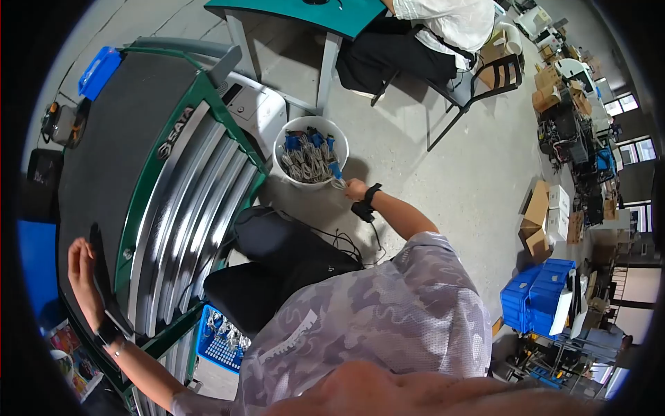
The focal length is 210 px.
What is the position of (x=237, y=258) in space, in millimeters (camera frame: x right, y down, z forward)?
(-588, 267, 1047)

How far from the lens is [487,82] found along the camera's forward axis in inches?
55.95

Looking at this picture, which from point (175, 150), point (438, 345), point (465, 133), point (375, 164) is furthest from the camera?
point (465, 133)

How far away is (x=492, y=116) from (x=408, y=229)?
1.799 m

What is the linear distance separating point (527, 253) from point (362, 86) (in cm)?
192.4

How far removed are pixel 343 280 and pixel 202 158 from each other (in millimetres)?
380

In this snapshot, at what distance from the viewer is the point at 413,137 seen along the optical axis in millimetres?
1249

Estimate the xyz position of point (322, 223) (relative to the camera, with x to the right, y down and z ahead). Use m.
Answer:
(-0.118, 0.074, 1.146)

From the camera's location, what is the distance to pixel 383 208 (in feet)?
1.746

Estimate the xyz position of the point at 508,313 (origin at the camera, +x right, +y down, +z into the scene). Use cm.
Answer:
(145.3, 91.9, 129.8)

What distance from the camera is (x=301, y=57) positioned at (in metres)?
1.115

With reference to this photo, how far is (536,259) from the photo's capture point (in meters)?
1.280

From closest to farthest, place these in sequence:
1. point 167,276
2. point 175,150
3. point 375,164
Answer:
point 175,150 → point 167,276 → point 375,164

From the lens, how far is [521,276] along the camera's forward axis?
130.7cm

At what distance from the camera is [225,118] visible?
38.5 centimetres

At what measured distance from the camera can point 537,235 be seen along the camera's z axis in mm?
1249

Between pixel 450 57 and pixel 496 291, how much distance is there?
1.796m

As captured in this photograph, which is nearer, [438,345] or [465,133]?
[438,345]

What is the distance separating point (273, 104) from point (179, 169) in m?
0.526

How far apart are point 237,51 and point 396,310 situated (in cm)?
49.2

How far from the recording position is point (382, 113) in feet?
4.017

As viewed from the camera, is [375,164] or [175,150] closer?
[175,150]

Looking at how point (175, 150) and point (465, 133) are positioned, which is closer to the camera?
point (175, 150)
